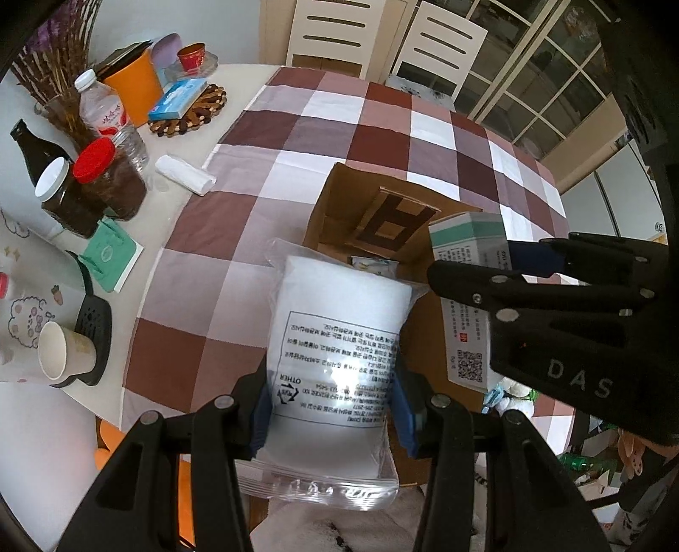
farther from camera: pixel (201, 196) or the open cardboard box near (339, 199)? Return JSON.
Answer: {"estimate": "pixel (201, 196)"}
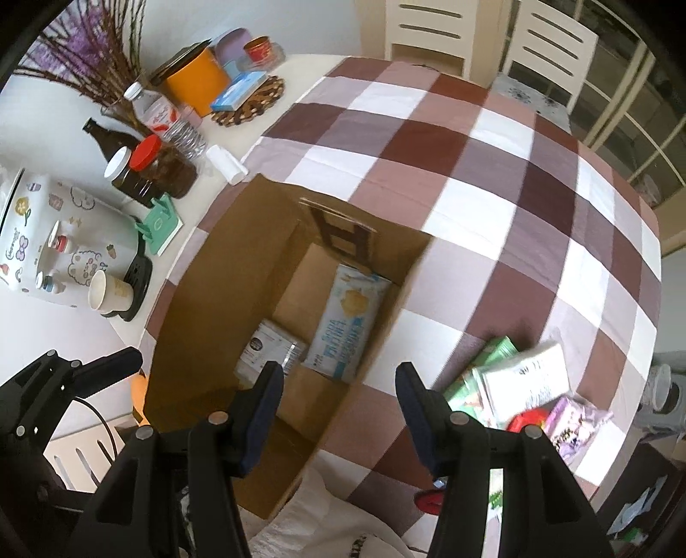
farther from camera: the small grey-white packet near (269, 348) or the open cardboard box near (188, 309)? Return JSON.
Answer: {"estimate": "small grey-white packet"}
